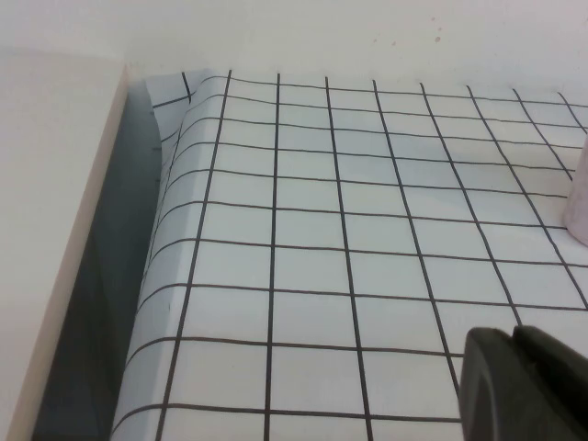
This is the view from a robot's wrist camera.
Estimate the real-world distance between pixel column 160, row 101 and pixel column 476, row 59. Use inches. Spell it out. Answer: Thirteen inches
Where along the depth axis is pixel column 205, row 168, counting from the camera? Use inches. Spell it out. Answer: Seventeen inches
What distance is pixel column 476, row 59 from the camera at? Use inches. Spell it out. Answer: Twenty-four inches
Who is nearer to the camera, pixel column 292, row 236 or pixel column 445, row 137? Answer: Pixel column 292, row 236
